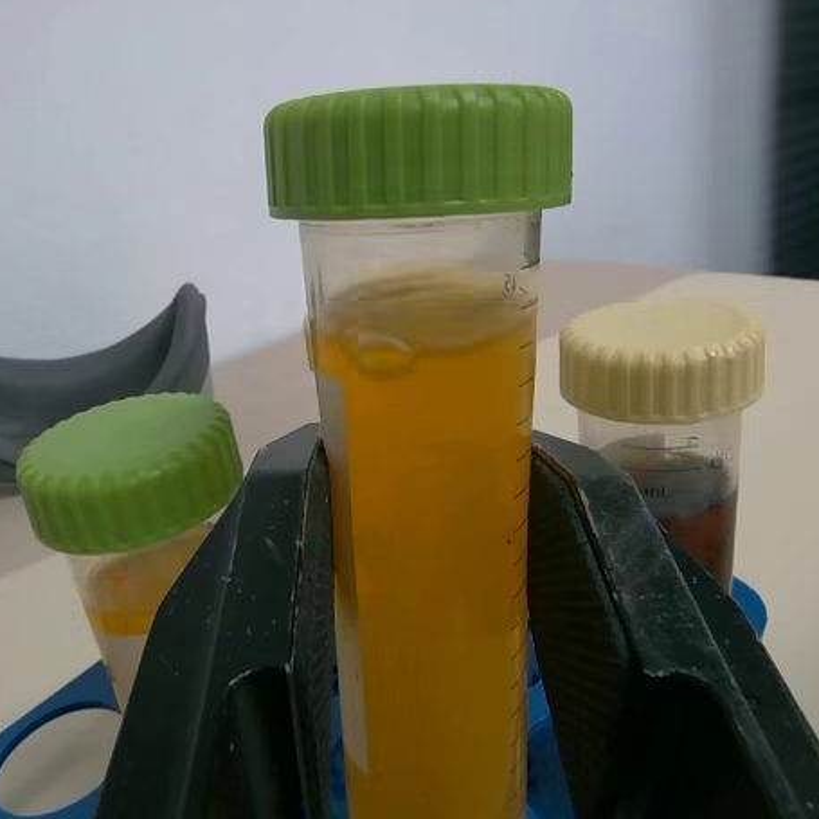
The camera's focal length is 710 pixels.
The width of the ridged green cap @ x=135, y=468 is 3 cm.
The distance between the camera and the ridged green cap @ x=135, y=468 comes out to 11 cm.
